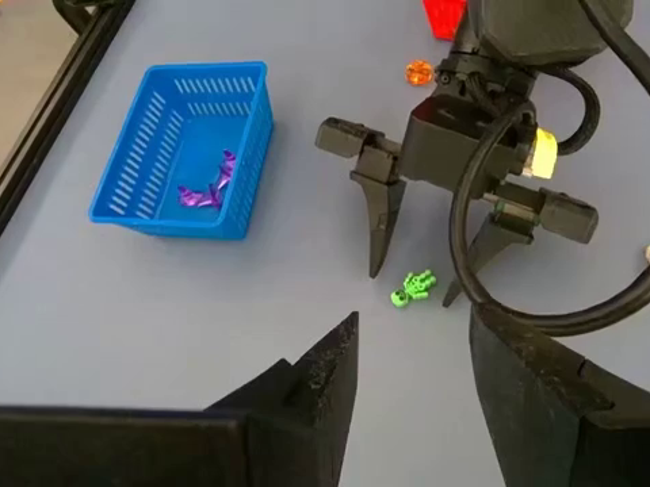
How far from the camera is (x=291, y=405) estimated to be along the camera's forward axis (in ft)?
0.191

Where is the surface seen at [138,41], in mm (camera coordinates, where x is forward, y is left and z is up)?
(503, 204, 223)

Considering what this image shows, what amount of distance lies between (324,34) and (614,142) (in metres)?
0.286

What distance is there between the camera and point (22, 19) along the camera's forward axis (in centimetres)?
210.6

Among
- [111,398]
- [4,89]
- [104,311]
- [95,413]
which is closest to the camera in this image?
[95,413]

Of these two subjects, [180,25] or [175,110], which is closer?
[175,110]

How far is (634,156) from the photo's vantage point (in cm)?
31.3

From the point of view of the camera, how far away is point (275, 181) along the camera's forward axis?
383 mm

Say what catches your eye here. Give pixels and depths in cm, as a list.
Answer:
- blue tray (186, 150): 41.7 cm

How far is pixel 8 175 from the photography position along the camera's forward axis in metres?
0.444

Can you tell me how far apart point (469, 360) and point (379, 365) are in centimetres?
6.1

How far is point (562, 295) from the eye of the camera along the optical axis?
0.288 m

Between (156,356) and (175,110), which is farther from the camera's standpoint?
(175,110)

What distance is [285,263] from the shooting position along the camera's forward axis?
350 mm

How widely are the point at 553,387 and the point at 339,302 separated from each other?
0.871 ft

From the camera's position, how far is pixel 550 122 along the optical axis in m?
0.342

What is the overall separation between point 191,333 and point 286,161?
16.2 centimetres

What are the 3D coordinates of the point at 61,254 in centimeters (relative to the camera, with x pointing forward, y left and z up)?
(40.8, 23.2, -1.0)
